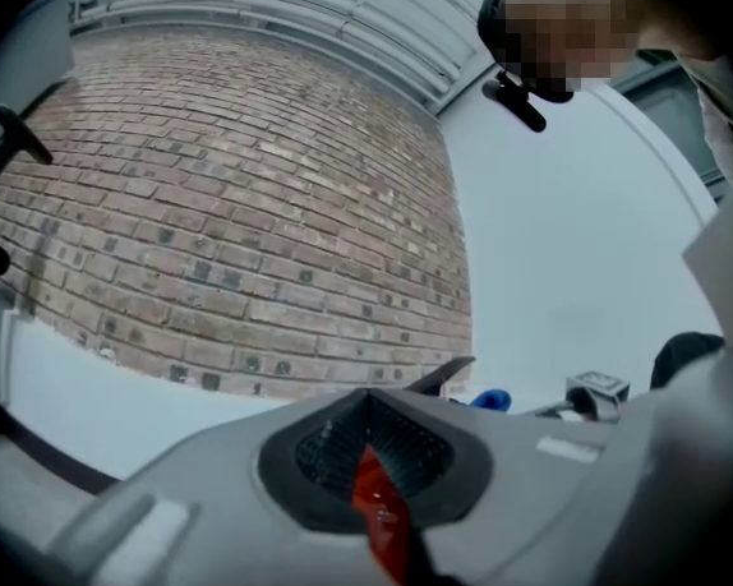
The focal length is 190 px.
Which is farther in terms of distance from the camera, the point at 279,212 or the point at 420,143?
the point at 420,143

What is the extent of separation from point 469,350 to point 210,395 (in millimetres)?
935

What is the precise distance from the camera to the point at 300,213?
1.688ft

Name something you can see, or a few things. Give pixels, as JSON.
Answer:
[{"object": "extinguisher", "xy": [379, 513]}]

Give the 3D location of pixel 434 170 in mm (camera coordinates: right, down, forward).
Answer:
(413, -732, 1009)

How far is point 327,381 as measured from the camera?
0.457 metres

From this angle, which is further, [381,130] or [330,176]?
[381,130]

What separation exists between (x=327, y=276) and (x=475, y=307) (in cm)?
72.5

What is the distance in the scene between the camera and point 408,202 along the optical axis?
0.786 meters

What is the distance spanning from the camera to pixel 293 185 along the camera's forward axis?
518mm

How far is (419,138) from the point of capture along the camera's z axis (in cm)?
103.8

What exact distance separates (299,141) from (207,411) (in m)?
0.852

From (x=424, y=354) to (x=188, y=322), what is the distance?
0.693m

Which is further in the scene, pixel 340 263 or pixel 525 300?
pixel 525 300

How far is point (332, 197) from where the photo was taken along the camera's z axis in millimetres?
586

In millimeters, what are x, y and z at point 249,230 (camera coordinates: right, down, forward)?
(-297, -161, 430)

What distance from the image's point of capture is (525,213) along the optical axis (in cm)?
70.8

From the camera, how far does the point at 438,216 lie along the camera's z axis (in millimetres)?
890
